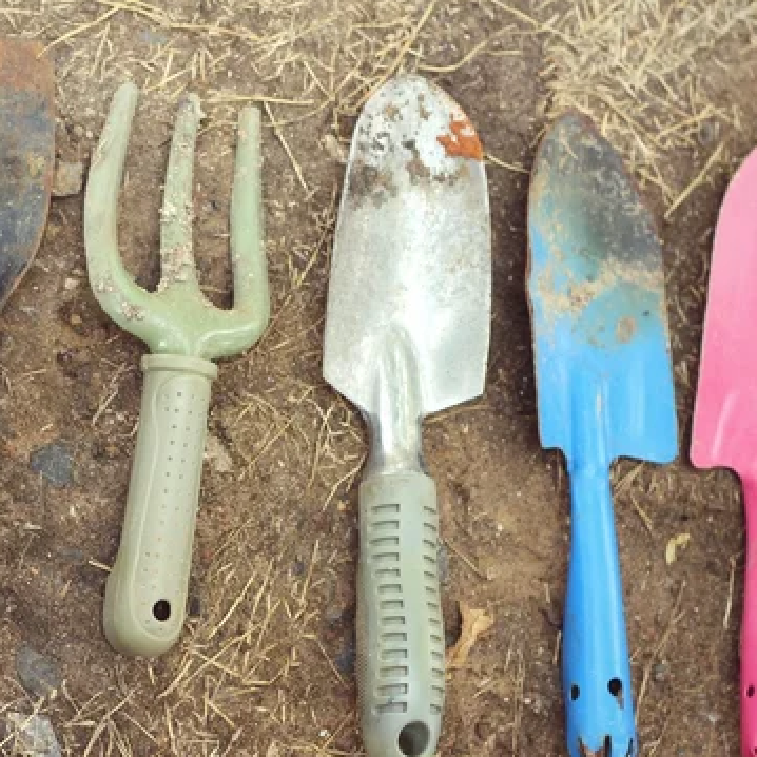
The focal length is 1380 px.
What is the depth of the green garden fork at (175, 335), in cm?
52.1
